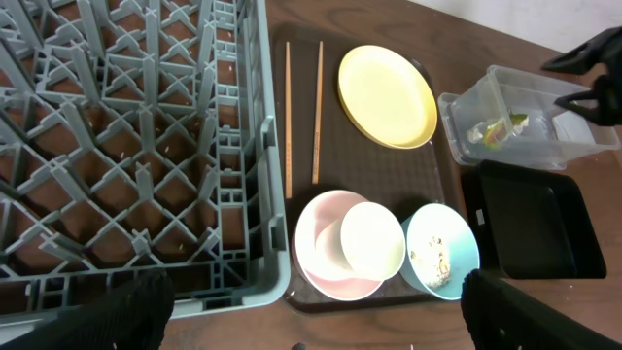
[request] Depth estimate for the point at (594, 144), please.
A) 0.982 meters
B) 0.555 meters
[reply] B)
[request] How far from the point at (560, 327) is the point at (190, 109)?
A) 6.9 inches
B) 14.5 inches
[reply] B)
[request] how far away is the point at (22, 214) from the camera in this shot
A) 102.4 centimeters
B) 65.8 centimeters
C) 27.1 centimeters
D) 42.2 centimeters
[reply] C)
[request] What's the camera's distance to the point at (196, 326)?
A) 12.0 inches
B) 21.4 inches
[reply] A)
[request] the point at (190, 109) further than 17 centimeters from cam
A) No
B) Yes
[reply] B)
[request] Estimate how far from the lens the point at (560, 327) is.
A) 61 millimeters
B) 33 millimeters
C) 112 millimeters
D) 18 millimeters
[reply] A)
